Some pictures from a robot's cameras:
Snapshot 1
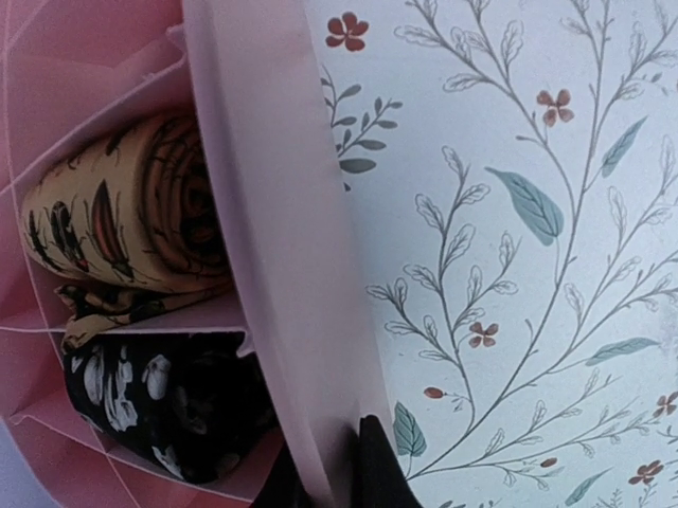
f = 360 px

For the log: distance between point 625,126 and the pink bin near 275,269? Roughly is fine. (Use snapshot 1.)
126 millimeters
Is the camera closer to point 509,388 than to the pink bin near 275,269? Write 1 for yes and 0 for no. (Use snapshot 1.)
0
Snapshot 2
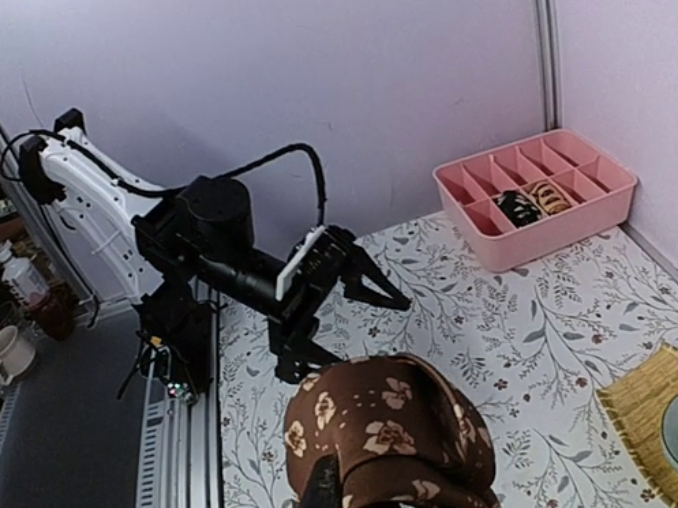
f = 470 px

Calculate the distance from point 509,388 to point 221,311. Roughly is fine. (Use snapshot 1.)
115 millimeters
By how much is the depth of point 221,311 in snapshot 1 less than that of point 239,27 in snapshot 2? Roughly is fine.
582 millimeters
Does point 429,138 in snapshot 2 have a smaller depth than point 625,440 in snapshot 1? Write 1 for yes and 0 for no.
0
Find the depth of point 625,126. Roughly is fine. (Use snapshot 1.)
94 millimeters
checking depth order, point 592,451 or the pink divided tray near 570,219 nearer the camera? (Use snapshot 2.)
point 592,451
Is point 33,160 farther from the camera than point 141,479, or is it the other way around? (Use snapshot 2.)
point 141,479
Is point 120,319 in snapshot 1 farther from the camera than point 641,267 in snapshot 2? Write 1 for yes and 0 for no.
0
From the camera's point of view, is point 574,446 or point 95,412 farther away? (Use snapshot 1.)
point 574,446
